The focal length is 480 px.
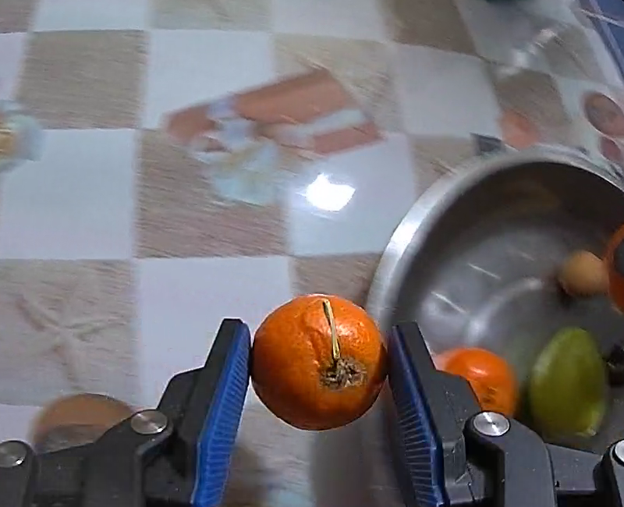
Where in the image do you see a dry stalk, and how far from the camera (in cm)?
(348, 374), 11.4 cm

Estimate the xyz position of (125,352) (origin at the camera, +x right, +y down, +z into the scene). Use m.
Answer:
(-0.074, 0.041, 0.180)

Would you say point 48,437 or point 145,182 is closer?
point 48,437

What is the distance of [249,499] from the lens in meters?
0.175

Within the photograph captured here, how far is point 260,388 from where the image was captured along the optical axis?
0.121 meters

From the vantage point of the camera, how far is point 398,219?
22.7 cm

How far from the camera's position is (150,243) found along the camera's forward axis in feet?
0.637

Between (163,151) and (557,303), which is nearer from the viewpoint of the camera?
(163,151)

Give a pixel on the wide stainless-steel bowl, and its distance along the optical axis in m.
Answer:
(462, 203), 0.208 m

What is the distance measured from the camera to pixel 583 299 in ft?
0.802

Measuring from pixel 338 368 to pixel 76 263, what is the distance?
128 mm

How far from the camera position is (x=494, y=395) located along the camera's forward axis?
0.177 m

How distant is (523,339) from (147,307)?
18.1 cm

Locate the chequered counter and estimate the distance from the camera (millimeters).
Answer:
[150,32], 221 millimeters

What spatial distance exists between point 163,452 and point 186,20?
223 millimetres

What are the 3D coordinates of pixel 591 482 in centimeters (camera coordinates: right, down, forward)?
(4.8, 4.1, 6.6)

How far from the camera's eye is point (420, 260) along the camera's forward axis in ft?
0.649

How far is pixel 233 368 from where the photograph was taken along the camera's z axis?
0.330 ft

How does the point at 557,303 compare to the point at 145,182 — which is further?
the point at 557,303

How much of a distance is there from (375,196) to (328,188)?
0.077ft
